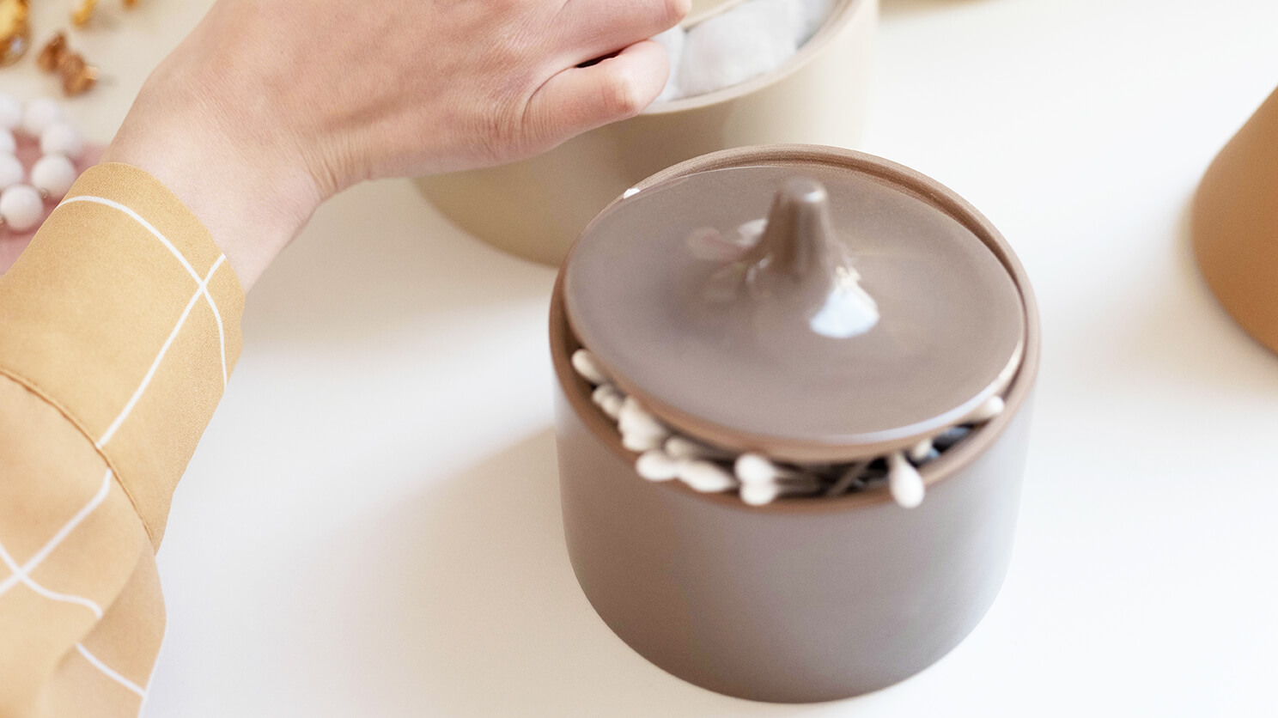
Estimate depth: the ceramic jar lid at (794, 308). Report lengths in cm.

About 34.9 cm.

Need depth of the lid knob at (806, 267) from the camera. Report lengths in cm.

About 34.8 cm.

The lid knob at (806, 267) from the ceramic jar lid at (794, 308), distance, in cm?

About 0.9 cm.

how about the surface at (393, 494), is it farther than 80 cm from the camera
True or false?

False.

